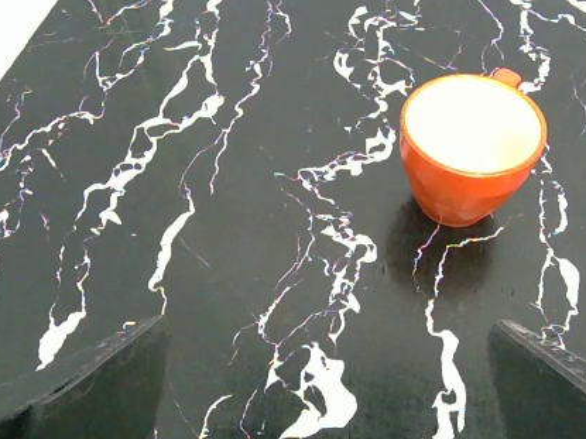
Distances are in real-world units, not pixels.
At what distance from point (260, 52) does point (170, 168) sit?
0.365ft

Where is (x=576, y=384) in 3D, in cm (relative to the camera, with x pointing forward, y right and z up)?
(9.3, 5.1, -3.0)

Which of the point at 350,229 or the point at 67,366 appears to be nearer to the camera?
the point at 67,366

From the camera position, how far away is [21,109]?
355mm

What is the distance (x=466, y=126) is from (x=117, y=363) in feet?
0.608

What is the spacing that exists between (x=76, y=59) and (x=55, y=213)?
0.131 meters

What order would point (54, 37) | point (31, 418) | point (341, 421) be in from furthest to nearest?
point (54, 37), point (341, 421), point (31, 418)

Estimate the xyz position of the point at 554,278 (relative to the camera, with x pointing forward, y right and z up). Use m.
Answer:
(0.254, 0.125, -0.028)

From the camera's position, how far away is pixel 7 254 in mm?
286

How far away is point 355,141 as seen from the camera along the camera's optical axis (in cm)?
31.9

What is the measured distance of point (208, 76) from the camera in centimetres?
36.3

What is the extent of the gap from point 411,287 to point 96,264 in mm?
155

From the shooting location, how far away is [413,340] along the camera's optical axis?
0.240 m

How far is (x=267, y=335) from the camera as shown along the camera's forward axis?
247mm

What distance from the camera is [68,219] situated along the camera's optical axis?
0.978 feet

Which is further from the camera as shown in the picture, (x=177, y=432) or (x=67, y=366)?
(x=177, y=432)

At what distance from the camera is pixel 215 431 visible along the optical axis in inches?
8.75

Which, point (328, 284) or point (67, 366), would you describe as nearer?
point (67, 366)

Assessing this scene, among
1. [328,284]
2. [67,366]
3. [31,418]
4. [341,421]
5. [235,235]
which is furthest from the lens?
[235,235]

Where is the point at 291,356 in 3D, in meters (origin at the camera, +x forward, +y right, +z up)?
(0.240, 0.000, -0.061)

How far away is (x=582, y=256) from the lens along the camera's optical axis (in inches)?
10.26

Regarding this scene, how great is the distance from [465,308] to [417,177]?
0.065 m

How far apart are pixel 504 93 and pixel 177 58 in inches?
8.55
